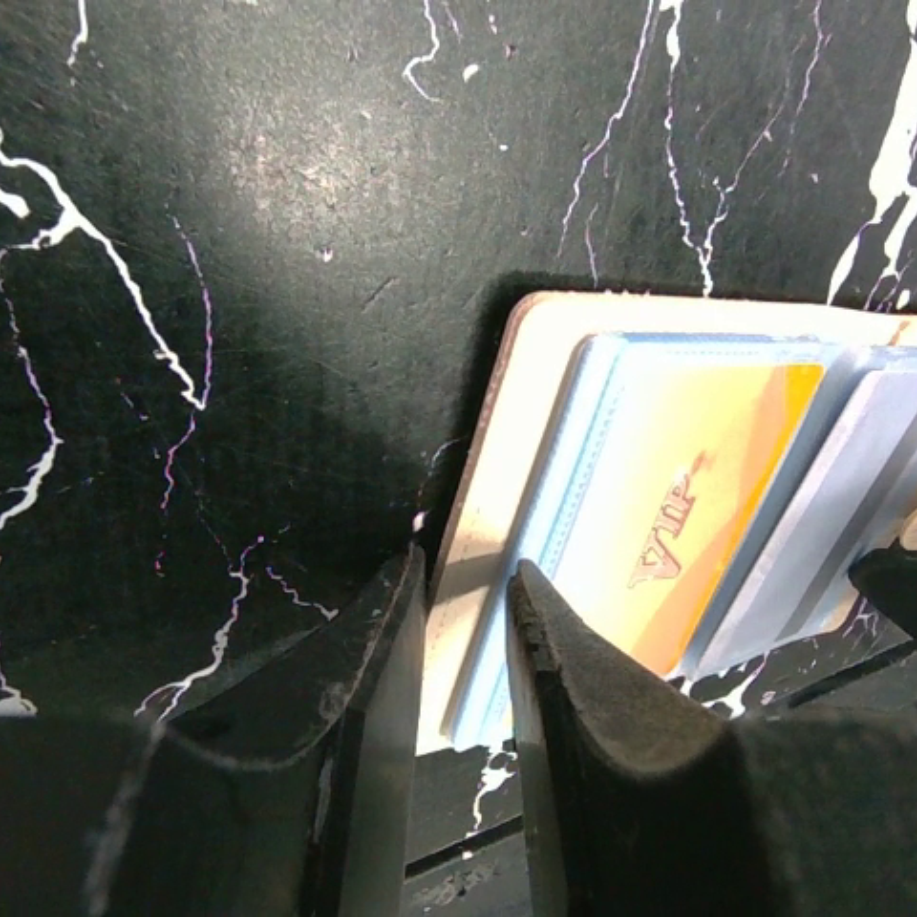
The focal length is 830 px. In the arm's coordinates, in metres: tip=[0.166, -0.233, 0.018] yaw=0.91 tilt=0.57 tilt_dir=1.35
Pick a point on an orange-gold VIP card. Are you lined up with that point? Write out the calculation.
Orange-gold VIP card: at (686, 409)
Where the gripper would land: (459, 564)
Error right in the image ≈ 0.046 m
Error up in the image ≈ 0.021 m
Image right, in the arm's axes = (cos(yaw), sin(yaw)) = (cos(0.91), sin(0.91)) = (0.614, 0.790)
Image up, in the arm's axes = (-sin(yaw), cos(yaw)) = (-0.790, 0.614)
Move = error right · image right + error up · image up = 0.046 · (0.614, 0.790) + 0.021 · (-0.790, 0.614) = (0.012, 0.049) m
New position = tip + move = (0.166, -0.233) + (0.012, 0.049) = (0.178, -0.184) m
Length of the move = √(0.012² + 0.049²) = 0.050 m
Lined up (within 0.02 m)? 0.050 ≥ 0.02, so no
